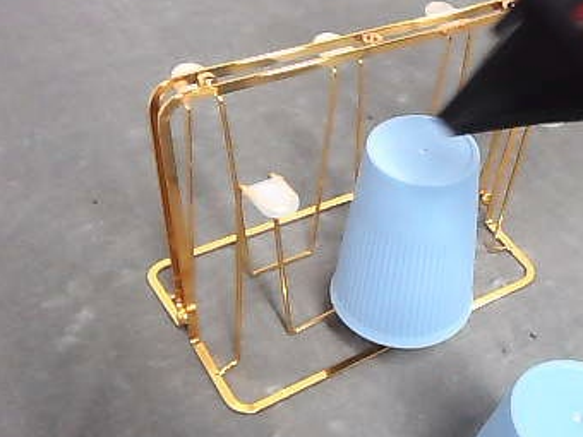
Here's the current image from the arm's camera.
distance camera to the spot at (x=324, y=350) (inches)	18.5
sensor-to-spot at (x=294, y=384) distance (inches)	17.8
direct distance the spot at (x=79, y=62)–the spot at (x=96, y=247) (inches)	8.1
